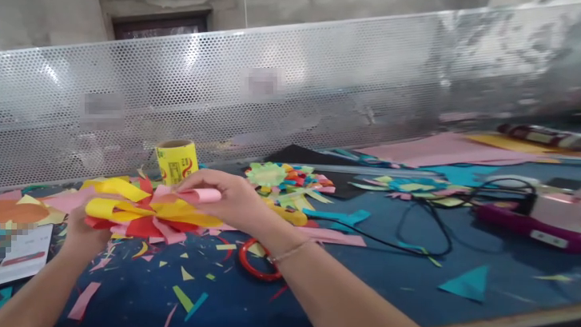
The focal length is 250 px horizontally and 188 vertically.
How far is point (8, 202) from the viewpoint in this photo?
16.17 inches

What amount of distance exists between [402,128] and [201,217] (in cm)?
100.0

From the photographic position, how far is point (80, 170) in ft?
2.044

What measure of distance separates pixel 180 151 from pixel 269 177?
0.227m

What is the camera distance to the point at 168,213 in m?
0.312

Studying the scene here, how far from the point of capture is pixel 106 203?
0.663ft

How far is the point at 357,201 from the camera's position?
62.3cm

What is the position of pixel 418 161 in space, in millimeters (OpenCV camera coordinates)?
(288, -11, 886)

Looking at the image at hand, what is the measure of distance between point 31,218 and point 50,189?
0.699ft

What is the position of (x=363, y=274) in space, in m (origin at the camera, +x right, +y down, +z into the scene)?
(0.077, 0.180, 0.406)

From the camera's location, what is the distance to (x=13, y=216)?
1.176 feet

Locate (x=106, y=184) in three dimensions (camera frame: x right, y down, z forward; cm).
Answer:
(-26.8, 5.1, 33.1)

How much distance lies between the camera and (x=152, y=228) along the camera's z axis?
10.80 inches

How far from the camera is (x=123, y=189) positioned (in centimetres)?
31.8

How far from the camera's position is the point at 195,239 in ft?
1.340
